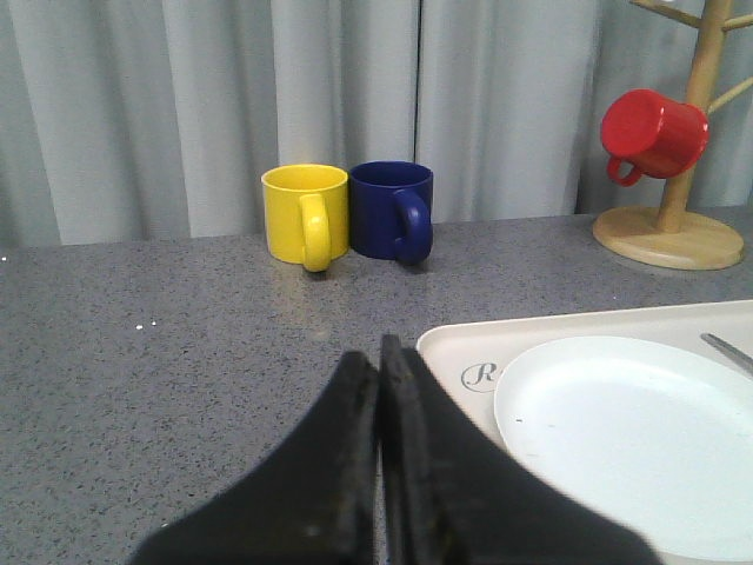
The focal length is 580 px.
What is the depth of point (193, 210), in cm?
64.2
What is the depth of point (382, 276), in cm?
56.8
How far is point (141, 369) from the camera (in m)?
0.433
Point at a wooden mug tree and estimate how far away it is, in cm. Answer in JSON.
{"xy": [665, 236], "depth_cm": 62.3}
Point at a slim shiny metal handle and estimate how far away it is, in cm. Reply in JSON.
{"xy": [733, 353], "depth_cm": 44.2}
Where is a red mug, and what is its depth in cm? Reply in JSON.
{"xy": [652, 132], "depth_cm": 51.6}
